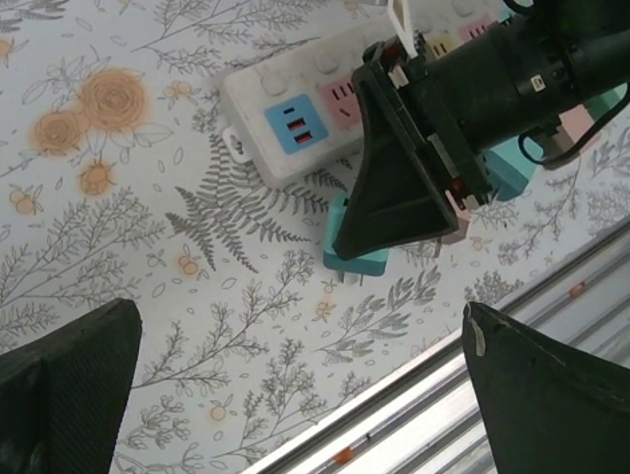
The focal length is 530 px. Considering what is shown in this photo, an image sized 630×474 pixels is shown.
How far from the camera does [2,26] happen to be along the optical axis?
13.24 inches

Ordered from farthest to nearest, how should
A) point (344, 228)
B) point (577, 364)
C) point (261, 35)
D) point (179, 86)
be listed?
point (261, 35) → point (179, 86) → point (344, 228) → point (577, 364)

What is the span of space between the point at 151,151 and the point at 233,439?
195 mm

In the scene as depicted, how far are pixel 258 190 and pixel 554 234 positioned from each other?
239mm

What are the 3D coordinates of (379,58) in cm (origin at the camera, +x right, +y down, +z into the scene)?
(3.2, -8.8, 26.1)

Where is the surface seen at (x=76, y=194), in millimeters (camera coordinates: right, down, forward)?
(-153, -27, 329)

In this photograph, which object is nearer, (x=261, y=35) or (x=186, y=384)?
(x=186, y=384)

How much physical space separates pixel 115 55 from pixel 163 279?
0.157 meters

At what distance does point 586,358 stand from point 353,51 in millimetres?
312

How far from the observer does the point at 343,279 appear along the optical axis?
0.367 metres

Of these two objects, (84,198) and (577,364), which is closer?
(577,364)

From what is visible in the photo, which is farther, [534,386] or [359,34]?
[359,34]

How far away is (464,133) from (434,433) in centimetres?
21.1

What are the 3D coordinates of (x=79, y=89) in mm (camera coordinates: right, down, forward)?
(-157, -98, 343)

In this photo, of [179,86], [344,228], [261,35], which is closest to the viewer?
[344,228]

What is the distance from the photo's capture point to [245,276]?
1.145 ft

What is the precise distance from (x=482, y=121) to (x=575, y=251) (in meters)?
0.213

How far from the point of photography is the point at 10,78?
33.1 cm

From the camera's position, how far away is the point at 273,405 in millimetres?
338

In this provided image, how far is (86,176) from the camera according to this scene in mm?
333

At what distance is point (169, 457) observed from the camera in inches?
12.41

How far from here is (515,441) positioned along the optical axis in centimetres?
11.1

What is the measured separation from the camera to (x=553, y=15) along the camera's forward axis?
0.232 metres
